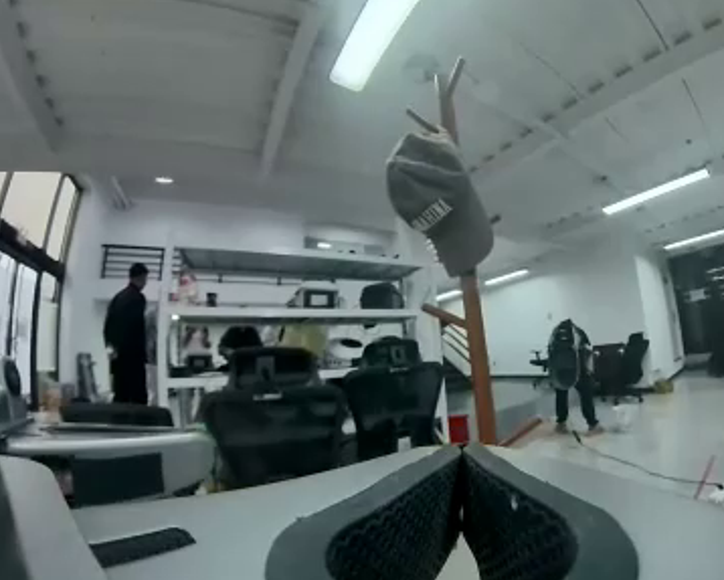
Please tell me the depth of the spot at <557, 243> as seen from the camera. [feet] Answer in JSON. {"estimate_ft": 13.0}
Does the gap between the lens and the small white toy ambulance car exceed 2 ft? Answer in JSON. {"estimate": null}
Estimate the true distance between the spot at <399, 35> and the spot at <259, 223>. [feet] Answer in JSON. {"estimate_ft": 9.8}
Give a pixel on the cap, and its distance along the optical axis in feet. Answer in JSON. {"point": [437, 207], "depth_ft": 1.5}
